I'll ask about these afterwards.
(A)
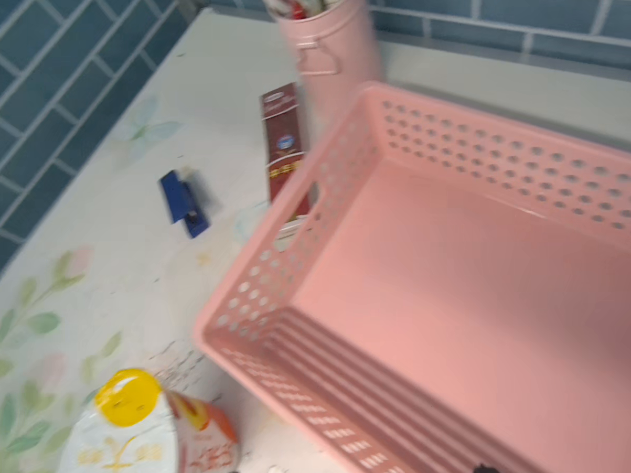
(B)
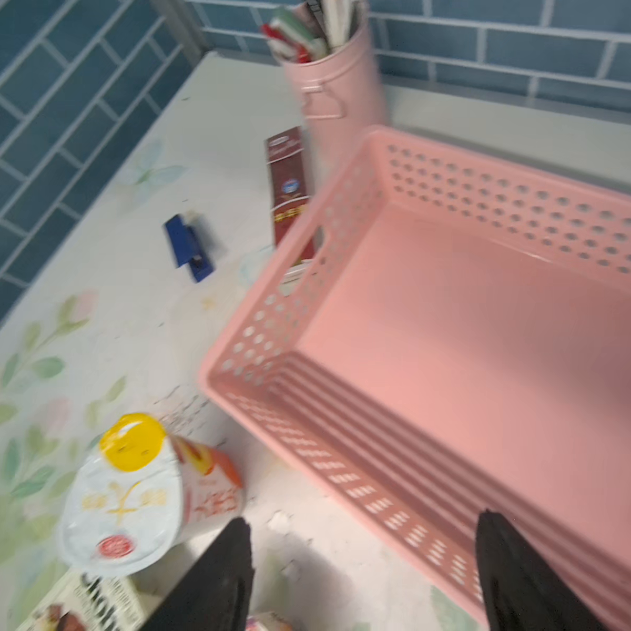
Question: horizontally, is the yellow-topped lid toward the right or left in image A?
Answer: left

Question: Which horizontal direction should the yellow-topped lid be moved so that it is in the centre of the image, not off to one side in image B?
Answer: right

